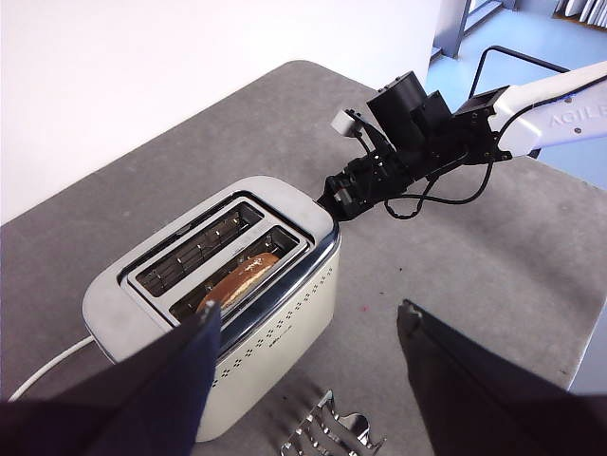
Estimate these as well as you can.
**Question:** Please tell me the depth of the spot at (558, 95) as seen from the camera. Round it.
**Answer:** I'd say 16 in.

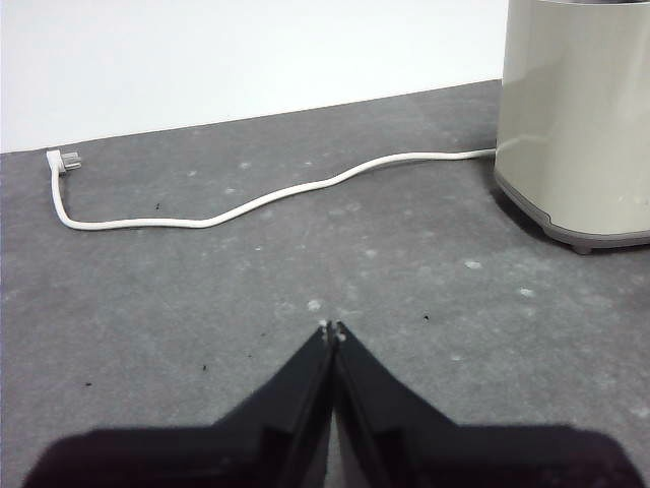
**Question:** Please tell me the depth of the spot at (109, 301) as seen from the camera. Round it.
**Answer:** I'd say 14 in.

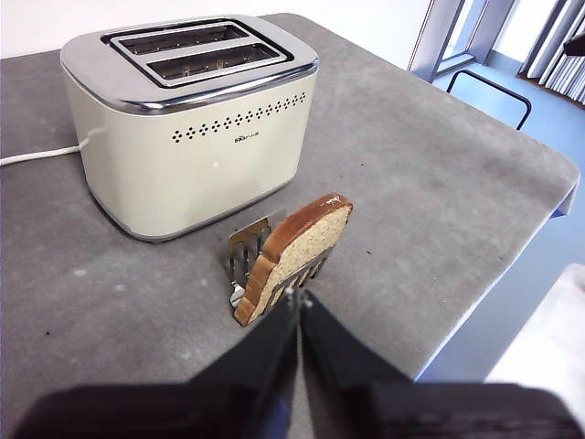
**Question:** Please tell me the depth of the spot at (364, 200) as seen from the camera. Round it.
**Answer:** I'd say 23 in.

